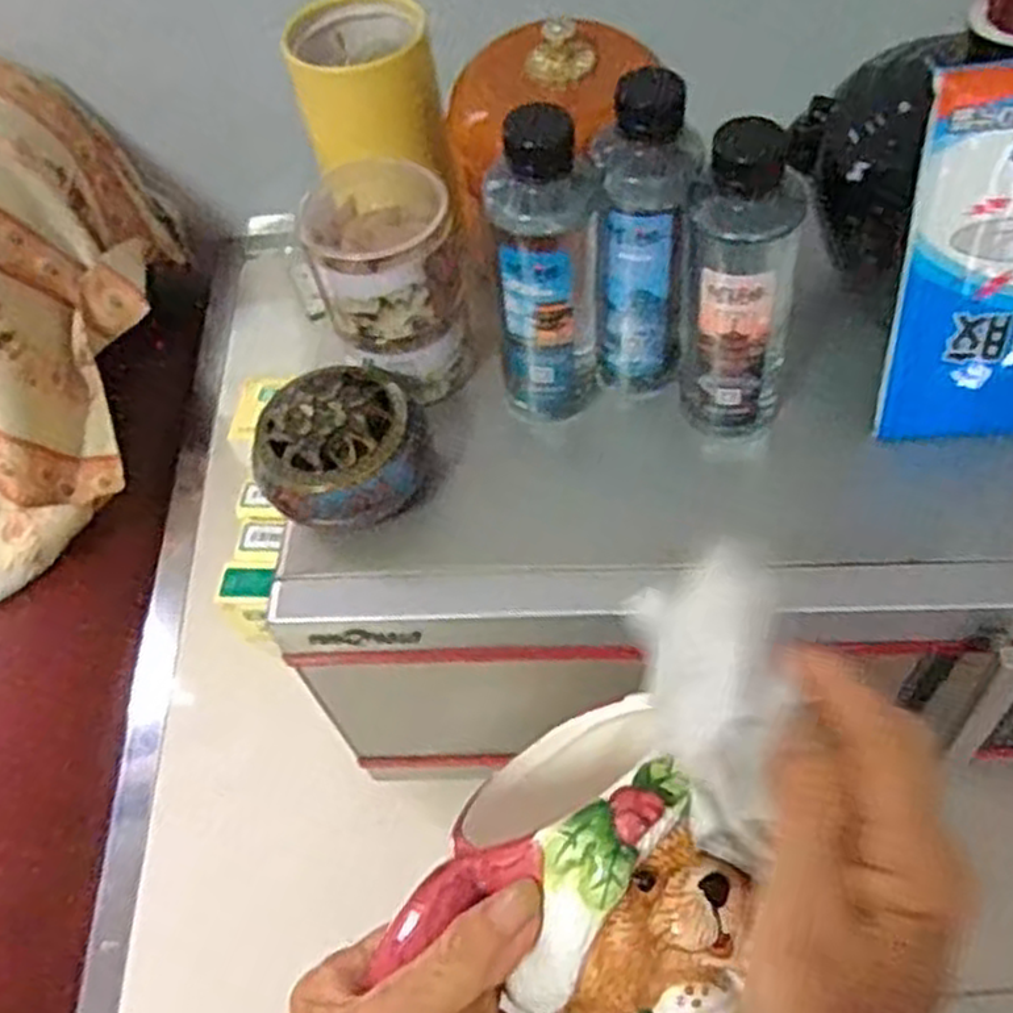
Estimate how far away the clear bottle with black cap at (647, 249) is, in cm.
48.7
